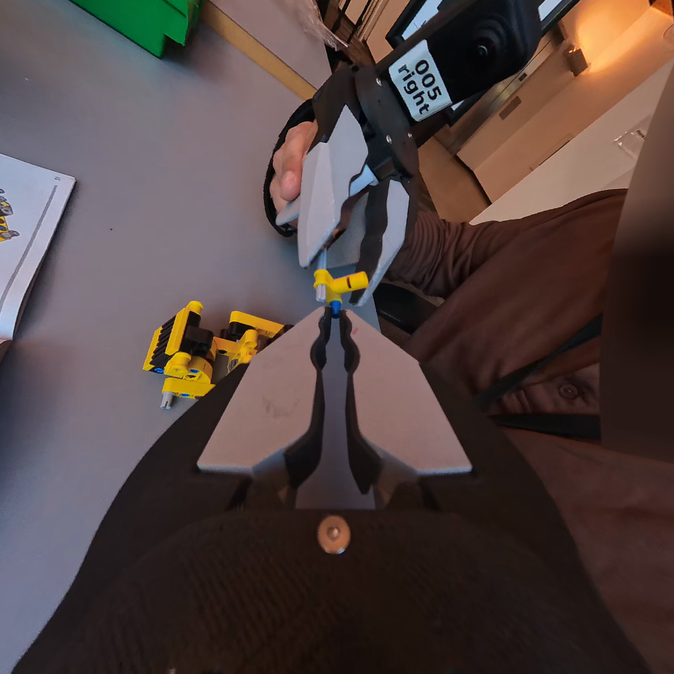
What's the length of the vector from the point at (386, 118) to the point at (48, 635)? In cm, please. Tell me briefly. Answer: My estimate is 24.9cm.
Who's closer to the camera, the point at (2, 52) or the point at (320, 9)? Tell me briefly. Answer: The point at (2, 52).
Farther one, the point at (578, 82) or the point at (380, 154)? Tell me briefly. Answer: It would be the point at (578, 82).
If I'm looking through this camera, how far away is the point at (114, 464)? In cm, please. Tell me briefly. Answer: Maybe 13.3cm.
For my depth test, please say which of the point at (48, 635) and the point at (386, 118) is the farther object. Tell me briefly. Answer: The point at (386, 118), I'd say.
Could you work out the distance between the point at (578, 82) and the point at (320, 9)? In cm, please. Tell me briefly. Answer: I get 403.0cm.
